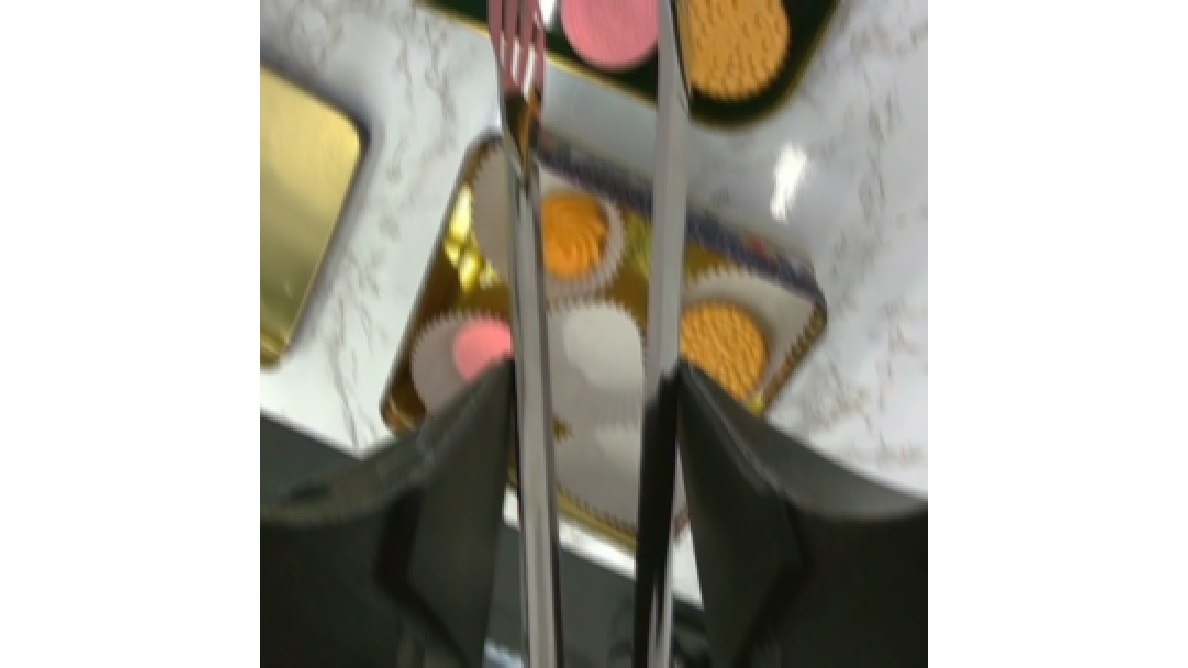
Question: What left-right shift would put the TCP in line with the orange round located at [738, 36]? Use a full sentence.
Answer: The arm's lateral step to align the jaws with the orange round located at [738, 36] is 6.0 centimetres right.

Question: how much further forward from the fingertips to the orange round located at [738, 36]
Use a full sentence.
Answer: Projected onto the approach axis, the distance from the fingertips to the orange round located at [738, 36] comes to 16.6 centimetres.

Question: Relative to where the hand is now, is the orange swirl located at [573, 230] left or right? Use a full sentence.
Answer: To center on the orange swirl located at [573, 230], the arm must translate left.

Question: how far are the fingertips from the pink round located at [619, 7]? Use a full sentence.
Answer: The gap between the jaw tips and the pink round located at [619, 7] is about 17.2 centimetres.

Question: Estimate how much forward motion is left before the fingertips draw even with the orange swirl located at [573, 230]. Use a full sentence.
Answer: The axial distance from the jaws to the orange swirl located at [573, 230] is 13.3 centimetres.

